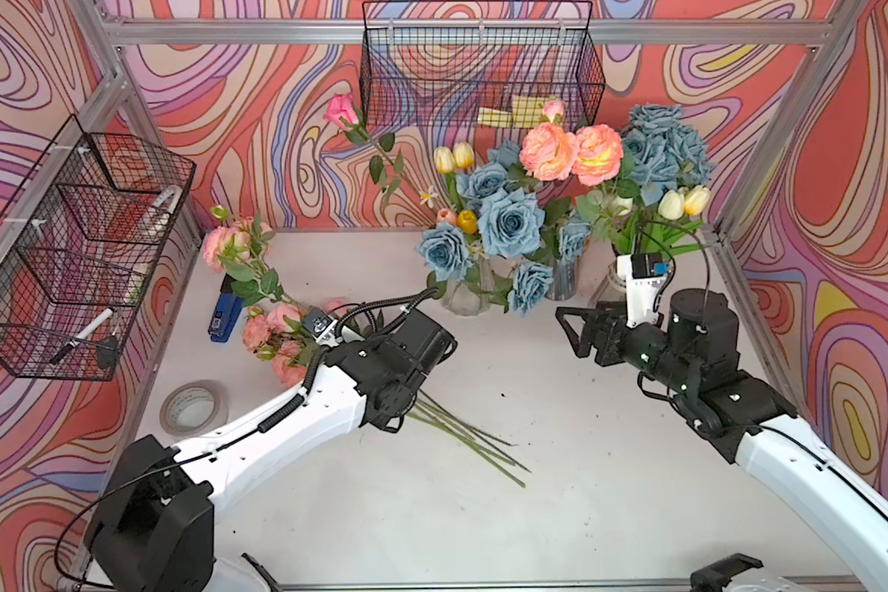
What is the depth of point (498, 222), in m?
0.732
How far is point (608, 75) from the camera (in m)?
1.002
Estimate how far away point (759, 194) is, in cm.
115.7
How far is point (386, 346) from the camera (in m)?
0.649
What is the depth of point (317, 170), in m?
1.150
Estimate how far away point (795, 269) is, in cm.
103.7
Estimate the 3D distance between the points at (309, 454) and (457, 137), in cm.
74.5
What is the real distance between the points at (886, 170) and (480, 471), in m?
0.765
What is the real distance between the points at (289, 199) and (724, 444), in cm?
94.9
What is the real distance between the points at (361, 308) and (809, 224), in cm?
83.8
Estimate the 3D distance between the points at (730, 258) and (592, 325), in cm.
73.6
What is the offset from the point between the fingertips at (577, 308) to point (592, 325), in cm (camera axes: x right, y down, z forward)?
-0.6, 1.7, -9.8
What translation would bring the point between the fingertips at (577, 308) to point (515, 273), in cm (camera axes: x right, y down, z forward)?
-9.0, -4.9, -1.4
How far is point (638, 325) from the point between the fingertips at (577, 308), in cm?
11.0
